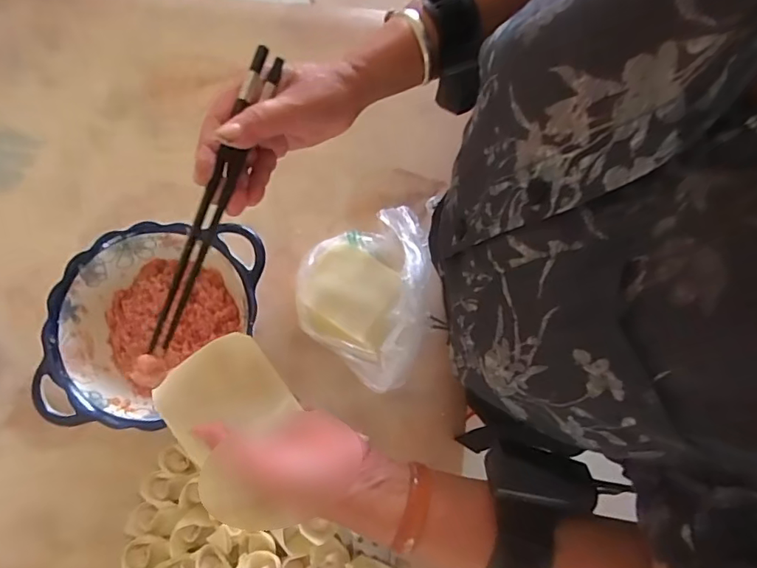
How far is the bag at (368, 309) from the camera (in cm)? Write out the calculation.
Edges: (382, 209), (381, 393)
True size ~ 19.2 cm
Size in pixels = sqrt((382 - 381)**2 + (393 - 209)**2) = 184 px
Focal length ~ 520 px
Depth = focal length * true size / size in pixels = 520 * 19.2 / 184 = 54.3 cm
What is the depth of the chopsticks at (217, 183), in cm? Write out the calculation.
Edges: (276, 58), (152, 353)
True size ~ 22.0 cm
Size in pixels = sqrt((276 - 152)**2 + (353 - 58)**2) = 320 px
Depth = focal length * true size / size in pixels = 520 * 22.0 / 320 = 35.8 cm
